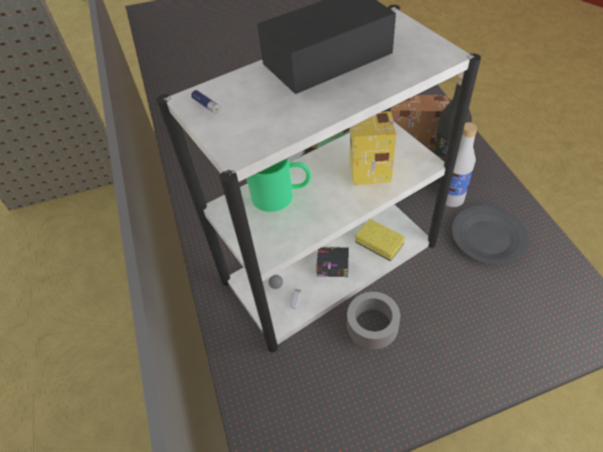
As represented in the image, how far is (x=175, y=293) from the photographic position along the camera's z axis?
54.43 inches

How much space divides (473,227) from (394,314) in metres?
0.337

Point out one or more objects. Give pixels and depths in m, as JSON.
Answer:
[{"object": "box", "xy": [332, 262], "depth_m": 1.072}, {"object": "battery", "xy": [205, 101], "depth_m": 0.705}, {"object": "bottle", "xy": [462, 167], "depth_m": 1.107}]

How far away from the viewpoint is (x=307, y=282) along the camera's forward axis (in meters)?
1.086

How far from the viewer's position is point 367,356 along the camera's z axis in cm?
98.5

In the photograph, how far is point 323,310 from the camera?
3.413 ft

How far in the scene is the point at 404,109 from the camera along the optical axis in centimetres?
120.4

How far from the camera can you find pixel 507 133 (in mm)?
2576

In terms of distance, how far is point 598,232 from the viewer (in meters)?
2.129

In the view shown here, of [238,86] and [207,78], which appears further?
[207,78]

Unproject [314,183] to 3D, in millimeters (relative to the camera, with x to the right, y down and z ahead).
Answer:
(25, -81, 941)

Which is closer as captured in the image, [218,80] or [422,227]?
[218,80]

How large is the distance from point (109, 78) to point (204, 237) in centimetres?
56.5

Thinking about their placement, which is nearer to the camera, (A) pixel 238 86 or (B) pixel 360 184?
(A) pixel 238 86

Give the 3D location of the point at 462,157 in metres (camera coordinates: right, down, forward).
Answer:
(0.364, -0.155, 1.095)

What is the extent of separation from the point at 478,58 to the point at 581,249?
1666 millimetres

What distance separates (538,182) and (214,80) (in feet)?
6.702

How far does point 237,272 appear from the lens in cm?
111.5
